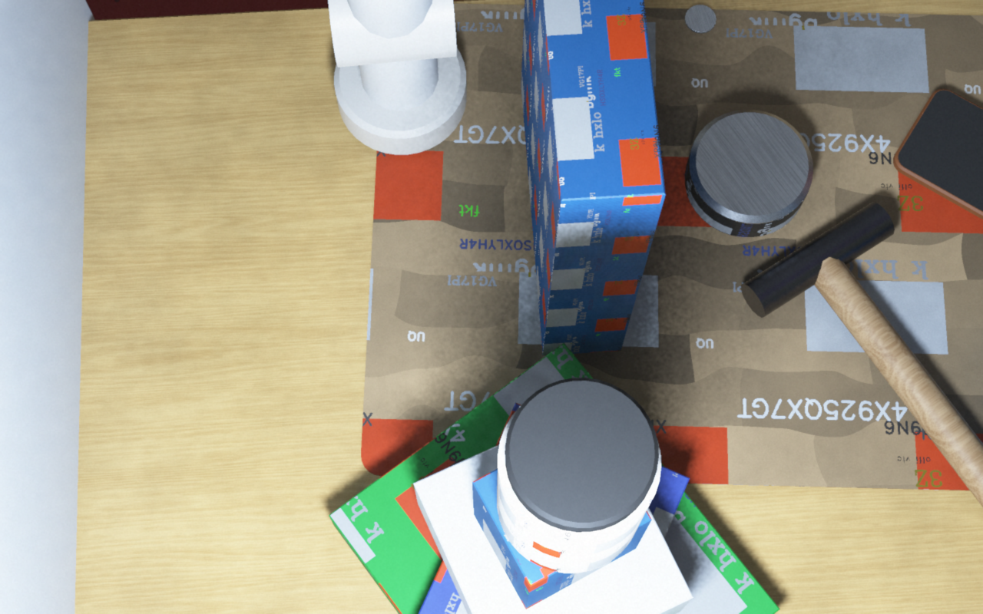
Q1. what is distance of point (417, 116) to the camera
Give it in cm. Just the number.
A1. 106.3

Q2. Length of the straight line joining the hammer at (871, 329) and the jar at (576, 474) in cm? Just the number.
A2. 41.3

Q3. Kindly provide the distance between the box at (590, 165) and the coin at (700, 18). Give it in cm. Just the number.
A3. 37.7

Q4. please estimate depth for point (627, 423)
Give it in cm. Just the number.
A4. 68.6

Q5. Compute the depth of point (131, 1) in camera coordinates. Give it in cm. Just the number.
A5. 185.0

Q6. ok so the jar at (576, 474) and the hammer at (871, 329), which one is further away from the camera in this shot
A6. hammer

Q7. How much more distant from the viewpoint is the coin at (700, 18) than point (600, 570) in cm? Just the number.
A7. 25.2

